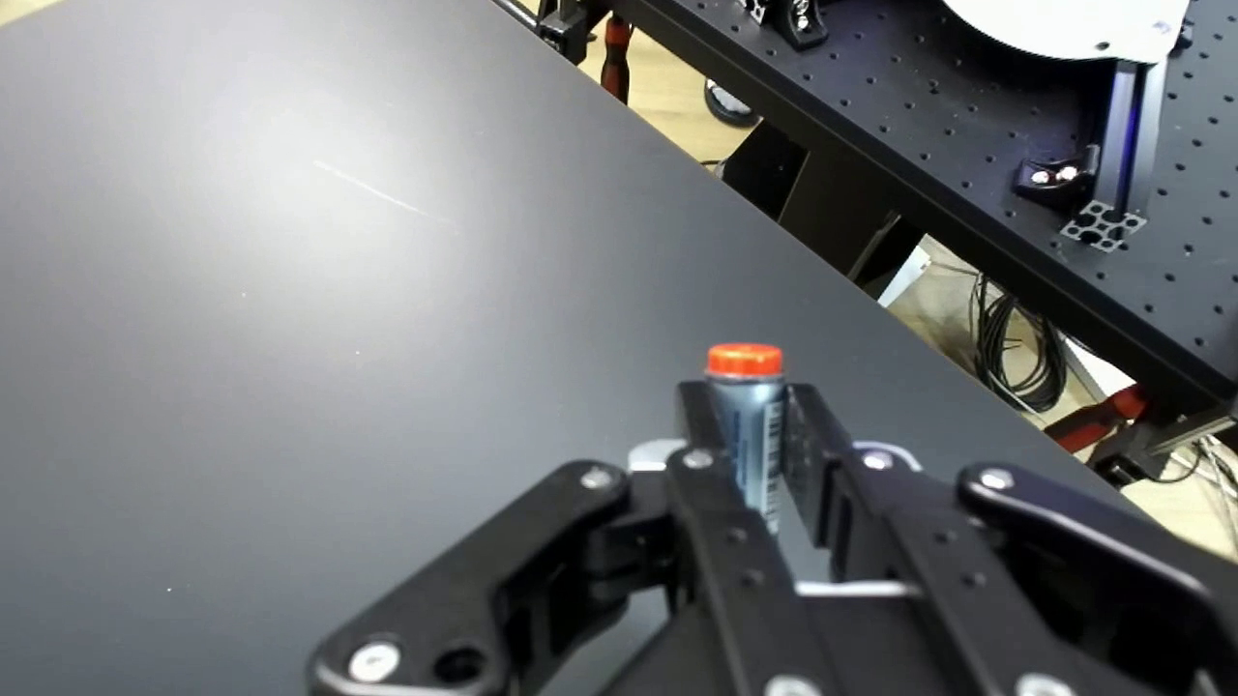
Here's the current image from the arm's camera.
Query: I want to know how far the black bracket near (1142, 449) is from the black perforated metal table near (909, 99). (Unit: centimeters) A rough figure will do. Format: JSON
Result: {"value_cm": 26}
